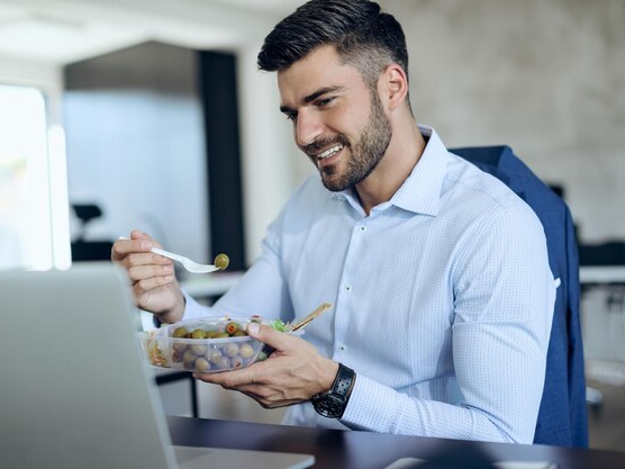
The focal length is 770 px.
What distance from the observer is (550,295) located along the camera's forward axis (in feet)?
4.22

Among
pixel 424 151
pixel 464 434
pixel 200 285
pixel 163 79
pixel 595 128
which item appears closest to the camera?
pixel 464 434

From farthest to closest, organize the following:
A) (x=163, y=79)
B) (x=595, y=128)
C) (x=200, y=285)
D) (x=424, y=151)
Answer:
1. (x=163, y=79)
2. (x=595, y=128)
3. (x=200, y=285)
4. (x=424, y=151)

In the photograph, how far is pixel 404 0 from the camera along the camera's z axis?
6415 millimetres

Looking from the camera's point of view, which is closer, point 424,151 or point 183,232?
point 424,151

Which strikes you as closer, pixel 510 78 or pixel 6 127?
pixel 510 78

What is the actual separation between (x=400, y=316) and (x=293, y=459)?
0.55m

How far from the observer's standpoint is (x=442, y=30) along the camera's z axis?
6.11 meters

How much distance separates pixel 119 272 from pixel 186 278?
365 cm

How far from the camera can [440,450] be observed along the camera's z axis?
816 mm

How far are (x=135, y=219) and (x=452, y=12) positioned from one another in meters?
3.35

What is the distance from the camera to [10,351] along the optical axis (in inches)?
23.4

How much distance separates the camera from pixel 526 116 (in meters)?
5.58

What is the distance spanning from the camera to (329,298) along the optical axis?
4.79ft

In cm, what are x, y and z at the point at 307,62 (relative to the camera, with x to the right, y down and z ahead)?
(-1, -31, 139)

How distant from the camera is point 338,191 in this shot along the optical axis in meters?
1.47

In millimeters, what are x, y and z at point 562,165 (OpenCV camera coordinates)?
(1750, -480, 5408)

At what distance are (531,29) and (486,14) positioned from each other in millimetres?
416

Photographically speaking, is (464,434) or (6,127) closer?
(464,434)

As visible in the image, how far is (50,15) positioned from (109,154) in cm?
143

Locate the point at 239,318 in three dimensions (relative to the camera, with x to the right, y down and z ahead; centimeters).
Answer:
(-10, 12, 107)

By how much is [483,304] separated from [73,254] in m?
3.53

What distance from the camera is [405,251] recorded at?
4.45 ft
